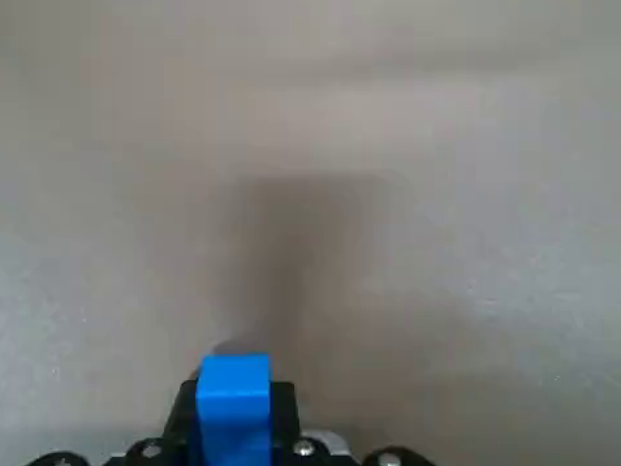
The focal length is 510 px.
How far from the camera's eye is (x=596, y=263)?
0.146 meters

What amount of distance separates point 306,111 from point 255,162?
19mm

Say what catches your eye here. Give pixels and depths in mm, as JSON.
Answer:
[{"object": "blue cube", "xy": [236, 424], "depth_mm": 127}]

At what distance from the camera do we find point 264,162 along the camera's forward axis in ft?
0.450

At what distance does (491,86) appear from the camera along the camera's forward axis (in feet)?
0.438

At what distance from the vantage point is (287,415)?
126mm

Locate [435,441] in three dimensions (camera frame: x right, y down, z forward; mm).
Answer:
(38, 65, 159)

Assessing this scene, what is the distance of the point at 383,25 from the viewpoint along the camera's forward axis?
129 millimetres

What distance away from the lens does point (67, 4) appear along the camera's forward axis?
0.126 metres

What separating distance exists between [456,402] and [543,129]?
0.083 metres

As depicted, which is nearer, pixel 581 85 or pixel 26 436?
pixel 581 85

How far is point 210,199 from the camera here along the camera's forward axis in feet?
0.457

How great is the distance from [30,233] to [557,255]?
5.92 inches

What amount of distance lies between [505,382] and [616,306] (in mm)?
37

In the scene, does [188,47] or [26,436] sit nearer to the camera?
[188,47]

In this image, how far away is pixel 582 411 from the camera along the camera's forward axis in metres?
0.158

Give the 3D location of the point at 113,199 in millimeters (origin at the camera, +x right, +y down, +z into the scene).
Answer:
(-56, -9, 139)
